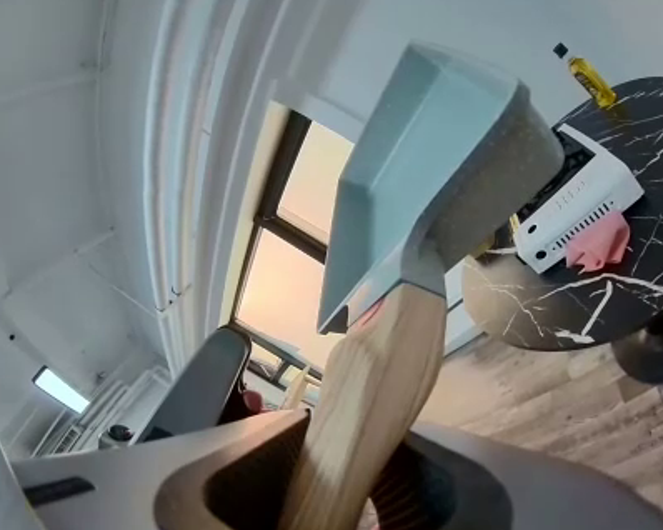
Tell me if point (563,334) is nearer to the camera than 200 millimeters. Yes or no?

no

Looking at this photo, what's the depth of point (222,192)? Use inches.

64.9 inches, roughly.

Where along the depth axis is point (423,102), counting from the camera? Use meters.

It's 0.184 meters away.

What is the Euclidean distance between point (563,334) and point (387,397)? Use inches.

~18.0 inches

